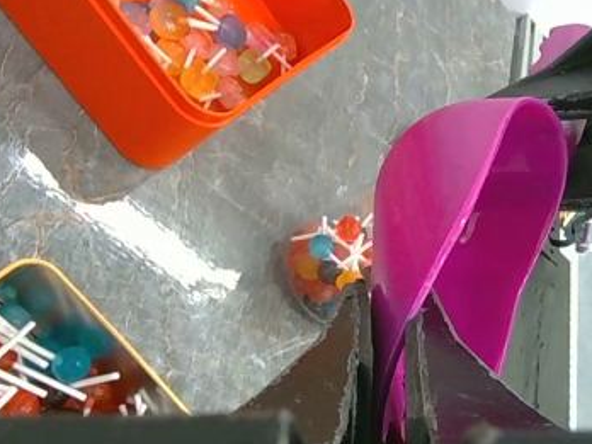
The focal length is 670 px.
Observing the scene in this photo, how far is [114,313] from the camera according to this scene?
32.6cm

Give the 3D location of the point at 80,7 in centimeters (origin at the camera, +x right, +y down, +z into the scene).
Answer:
(-9.7, -9.8, 32.1)

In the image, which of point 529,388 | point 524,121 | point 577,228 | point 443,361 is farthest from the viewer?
point 577,228

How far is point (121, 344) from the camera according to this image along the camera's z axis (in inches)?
10.51

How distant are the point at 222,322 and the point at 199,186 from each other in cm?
7.9

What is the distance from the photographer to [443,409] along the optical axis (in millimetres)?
78

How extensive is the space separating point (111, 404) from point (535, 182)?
0.19 meters

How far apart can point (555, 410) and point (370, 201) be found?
254 millimetres

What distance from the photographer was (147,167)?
0.37 m

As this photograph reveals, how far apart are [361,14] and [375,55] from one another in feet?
0.13

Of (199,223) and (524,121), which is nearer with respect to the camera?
(524,121)

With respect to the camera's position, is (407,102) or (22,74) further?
(407,102)

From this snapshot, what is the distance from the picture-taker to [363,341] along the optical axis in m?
0.11

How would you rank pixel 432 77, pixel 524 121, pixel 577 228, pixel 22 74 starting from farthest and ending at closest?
pixel 577 228, pixel 432 77, pixel 22 74, pixel 524 121

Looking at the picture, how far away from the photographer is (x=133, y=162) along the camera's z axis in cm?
36.3

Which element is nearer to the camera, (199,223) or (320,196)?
(199,223)

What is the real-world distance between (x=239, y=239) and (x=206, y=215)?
0.077 feet

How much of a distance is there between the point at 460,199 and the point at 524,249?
64 millimetres

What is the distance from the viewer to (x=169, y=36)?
398mm

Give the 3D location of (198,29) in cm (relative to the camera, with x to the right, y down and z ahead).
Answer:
(-5.8, -11.7, 41.8)

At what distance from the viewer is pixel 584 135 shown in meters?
0.22

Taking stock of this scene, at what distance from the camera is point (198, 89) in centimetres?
40.6

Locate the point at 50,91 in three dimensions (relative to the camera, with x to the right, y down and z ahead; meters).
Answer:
(-0.119, -0.065, 0.348)
